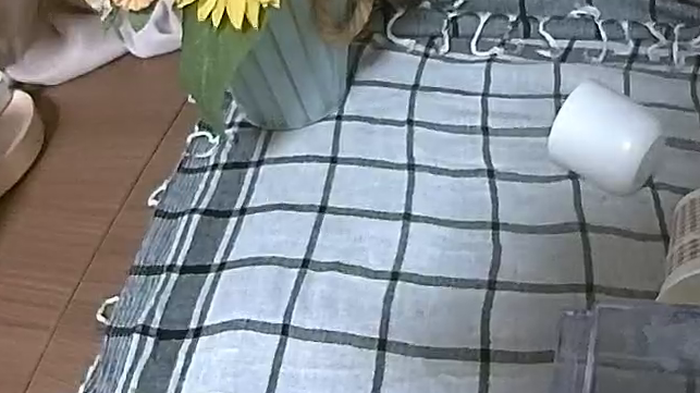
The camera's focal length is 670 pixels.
### With x counting up from the image's left edge, would assigning the white cup near 606,137's x to the sunflower vase near 292,78 by mistake give an x that is too large or too small? Return JSON.
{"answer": "too large"}

### Which half of the frame is the better place to drop a tool that must not touch the white cup near 606,137, right or left? Return JSON.
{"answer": "left"}

